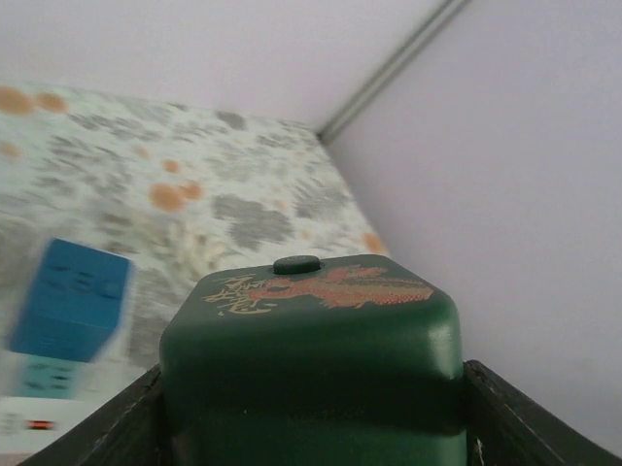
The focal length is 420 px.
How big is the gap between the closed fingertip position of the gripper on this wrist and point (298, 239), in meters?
0.51

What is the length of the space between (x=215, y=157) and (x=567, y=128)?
50.1 cm

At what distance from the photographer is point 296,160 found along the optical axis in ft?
2.36

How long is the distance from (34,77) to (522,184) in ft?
2.16

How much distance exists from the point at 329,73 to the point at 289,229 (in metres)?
0.29

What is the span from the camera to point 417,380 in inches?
3.04

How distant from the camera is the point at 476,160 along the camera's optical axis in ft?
2.23

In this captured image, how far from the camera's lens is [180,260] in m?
0.45

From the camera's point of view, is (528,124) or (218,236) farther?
(528,124)

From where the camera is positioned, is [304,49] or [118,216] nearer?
[118,216]

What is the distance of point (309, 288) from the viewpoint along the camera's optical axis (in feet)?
0.30

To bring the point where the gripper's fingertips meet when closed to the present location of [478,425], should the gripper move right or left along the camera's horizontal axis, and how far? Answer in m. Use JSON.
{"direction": "right", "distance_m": 0.023}

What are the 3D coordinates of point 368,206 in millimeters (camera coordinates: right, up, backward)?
(111, 52, -814)

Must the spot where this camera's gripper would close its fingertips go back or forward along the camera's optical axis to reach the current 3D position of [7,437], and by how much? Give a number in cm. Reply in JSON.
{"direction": "forward", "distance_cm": 12.6}

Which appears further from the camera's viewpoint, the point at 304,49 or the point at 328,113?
the point at 328,113

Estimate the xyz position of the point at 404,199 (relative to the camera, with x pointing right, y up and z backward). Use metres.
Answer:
(0.170, 0.061, -0.765)

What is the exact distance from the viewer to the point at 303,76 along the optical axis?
2.224ft

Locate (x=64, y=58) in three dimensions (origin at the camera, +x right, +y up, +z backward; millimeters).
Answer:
(-269, 190, -454)

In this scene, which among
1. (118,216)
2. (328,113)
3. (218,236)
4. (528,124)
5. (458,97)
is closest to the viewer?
(118,216)

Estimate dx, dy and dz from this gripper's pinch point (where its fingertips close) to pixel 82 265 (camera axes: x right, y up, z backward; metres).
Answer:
(-0.159, 0.012, -0.192)

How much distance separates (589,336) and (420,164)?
1.210ft

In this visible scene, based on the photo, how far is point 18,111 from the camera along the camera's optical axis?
1.404 feet

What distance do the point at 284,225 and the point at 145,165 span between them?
0.20 meters

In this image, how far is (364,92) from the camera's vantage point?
78.1 centimetres

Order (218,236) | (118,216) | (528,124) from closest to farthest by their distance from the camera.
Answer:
(118,216) → (218,236) → (528,124)

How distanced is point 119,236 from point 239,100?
32.6 cm

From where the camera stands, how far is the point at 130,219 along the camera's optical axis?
0.44 m
